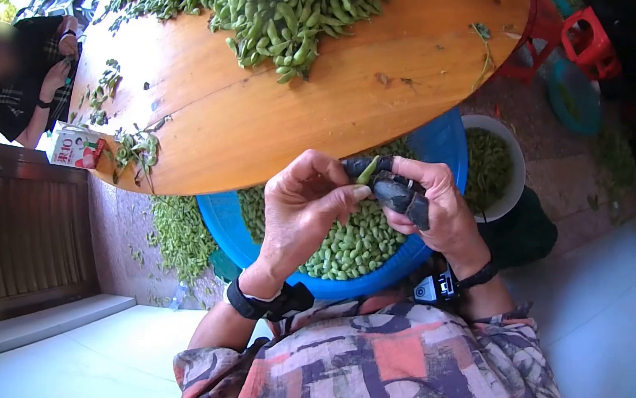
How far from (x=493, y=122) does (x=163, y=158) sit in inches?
33.86

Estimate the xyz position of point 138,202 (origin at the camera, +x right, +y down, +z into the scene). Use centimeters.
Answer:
(-99.5, 1.5, 117.3)

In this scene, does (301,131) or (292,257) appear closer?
(292,257)

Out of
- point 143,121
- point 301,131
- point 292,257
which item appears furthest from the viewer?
point 143,121

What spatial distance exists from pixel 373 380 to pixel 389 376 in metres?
0.02

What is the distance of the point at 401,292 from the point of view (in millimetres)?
328

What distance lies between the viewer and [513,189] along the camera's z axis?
2.008ft

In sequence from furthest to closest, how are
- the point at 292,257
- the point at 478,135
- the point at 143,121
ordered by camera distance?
the point at 478,135 → the point at 143,121 → the point at 292,257

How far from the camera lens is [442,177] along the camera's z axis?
0.22 metres

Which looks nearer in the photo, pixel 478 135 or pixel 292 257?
pixel 292 257

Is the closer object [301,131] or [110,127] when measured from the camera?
[301,131]

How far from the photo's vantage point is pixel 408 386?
0.19m

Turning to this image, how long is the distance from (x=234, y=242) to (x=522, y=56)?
59.84 inches

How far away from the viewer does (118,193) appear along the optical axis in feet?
4.04

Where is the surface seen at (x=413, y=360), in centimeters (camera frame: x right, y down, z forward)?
(10.2, 16.9, 21.9)

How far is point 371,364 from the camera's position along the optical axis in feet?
0.74

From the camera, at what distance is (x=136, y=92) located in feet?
1.06

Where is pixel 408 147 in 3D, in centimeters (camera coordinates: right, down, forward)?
(16.3, -9.3, 44.1)

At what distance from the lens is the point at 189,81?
307 millimetres

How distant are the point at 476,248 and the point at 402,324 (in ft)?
0.39

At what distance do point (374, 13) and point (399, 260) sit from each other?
336mm

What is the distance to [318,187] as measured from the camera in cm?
28.2

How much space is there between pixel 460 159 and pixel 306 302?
274 millimetres
